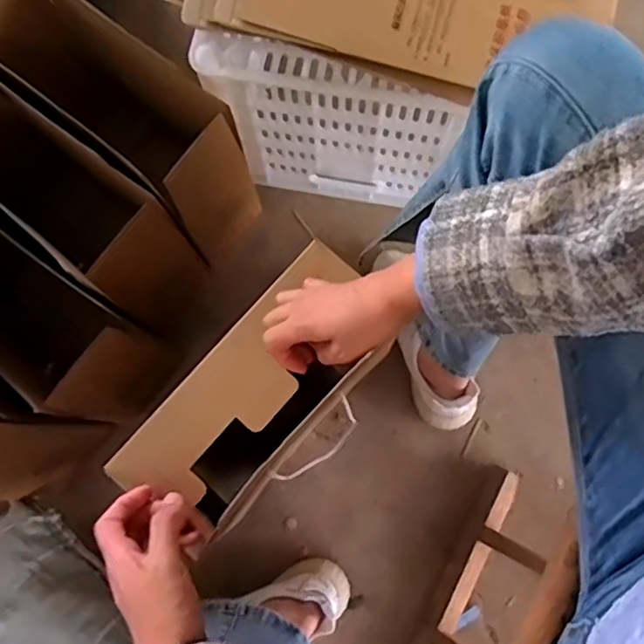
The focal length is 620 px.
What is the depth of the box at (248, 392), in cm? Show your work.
Edge pixels: (315, 234), (123, 490)
Actual size: about 36.5 cm
Size in pixels = sqrt((315 - 123)^2 + (490 - 234)^2) = 320 px
Depth = focal length * actual size / size in pixels = 620 * 36.5 / 320 = 70.7 cm
